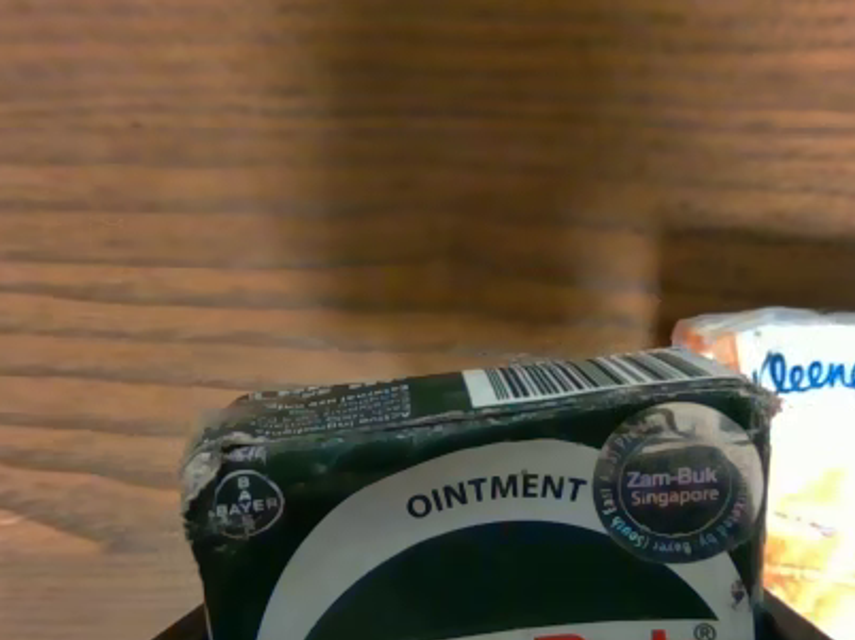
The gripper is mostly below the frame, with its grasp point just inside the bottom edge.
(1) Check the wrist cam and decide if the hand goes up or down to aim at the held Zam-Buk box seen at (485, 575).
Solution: up
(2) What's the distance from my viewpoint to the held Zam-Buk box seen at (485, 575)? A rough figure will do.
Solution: 3 in
